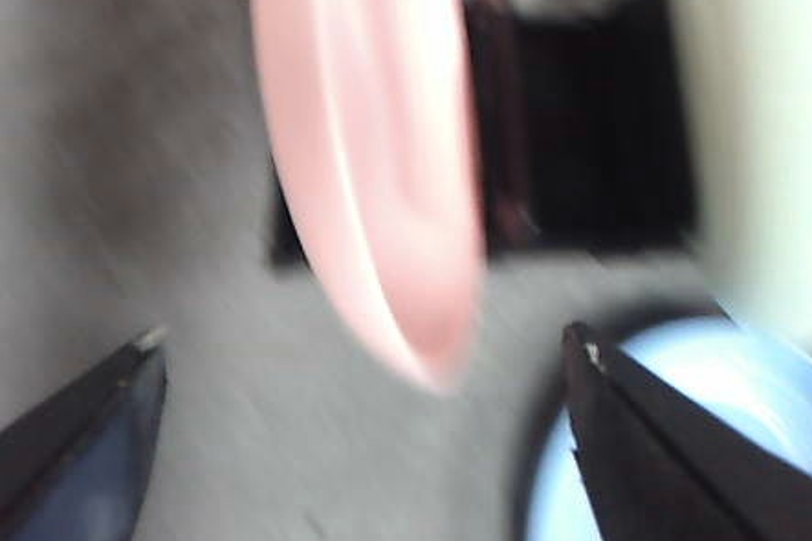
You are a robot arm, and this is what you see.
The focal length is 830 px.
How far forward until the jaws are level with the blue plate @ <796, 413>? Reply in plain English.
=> 22.1 centimetres ahead.
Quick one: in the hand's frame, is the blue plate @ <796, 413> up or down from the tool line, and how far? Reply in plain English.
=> It's 18.2 centimetres down.
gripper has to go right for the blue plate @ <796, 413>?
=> yes
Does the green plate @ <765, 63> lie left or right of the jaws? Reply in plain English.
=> Pretty sure it's right.
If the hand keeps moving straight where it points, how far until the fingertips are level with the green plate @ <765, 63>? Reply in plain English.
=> Around 13.5 centimetres to go.
